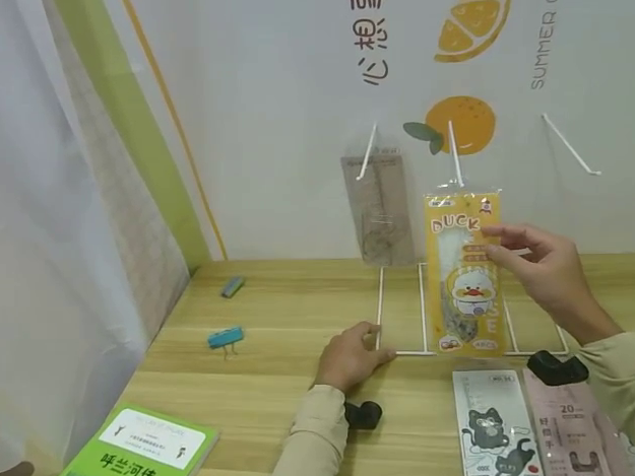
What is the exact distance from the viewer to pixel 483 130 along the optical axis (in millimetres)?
649

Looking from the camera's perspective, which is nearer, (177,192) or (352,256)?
(177,192)

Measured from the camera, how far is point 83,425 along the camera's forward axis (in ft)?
2.162

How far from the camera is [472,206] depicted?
1.674ft

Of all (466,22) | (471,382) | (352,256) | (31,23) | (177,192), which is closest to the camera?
(31,23)

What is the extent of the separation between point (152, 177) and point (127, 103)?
0.130 m

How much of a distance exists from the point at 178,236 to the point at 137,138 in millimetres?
221

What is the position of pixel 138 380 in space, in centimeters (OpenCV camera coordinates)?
(-25.4, 22.4, 70.0)

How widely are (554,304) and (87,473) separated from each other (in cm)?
56.1

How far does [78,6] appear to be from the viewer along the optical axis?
1.753 ft

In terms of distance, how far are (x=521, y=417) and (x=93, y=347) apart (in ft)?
1.848

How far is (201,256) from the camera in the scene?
0.882 meters

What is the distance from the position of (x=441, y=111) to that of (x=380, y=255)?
9.88 inches

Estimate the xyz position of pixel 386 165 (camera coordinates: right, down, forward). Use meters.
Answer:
(0.093, -0.108, 0.626)

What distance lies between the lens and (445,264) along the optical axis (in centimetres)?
53.3

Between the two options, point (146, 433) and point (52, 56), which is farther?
point (146, 433)

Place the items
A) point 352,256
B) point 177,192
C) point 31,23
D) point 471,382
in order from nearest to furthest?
point 31,23, point 471,382, point 177,192, point 352,256

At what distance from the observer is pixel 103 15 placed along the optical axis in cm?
54.0

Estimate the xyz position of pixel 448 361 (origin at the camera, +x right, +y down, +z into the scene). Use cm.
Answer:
(17.3, 18.0, 62.6)

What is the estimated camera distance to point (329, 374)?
559mm

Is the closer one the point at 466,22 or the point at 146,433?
the point at 466,22

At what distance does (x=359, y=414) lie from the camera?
21.94 inches

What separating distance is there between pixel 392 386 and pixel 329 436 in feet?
0.482
